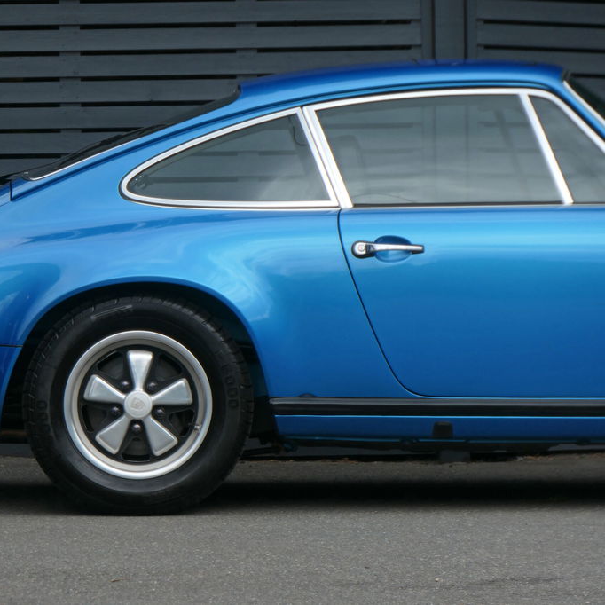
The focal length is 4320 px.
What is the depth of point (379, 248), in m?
12.065
